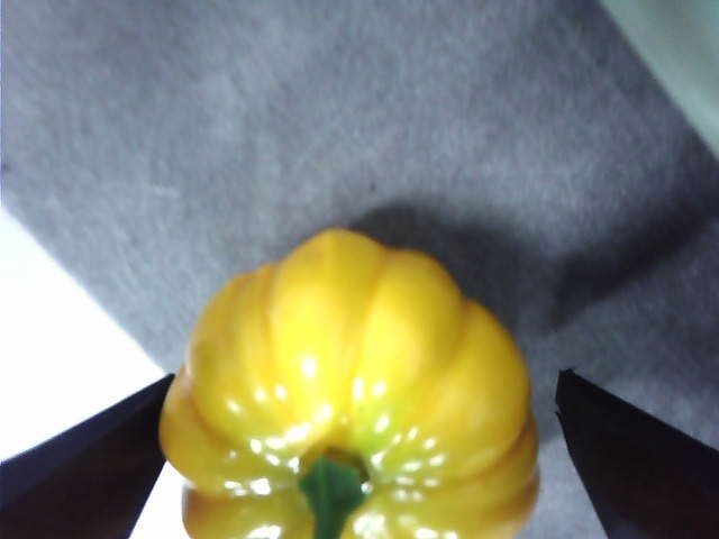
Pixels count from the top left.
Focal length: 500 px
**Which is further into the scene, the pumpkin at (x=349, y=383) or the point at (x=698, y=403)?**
point at (x=698, y=403)

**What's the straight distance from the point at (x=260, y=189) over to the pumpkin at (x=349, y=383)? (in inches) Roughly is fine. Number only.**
3

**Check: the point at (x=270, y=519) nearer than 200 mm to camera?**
Yes

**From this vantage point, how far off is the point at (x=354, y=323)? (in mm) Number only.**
90

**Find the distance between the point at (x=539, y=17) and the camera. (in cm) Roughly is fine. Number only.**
11

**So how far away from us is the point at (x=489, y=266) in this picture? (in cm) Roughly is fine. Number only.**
13

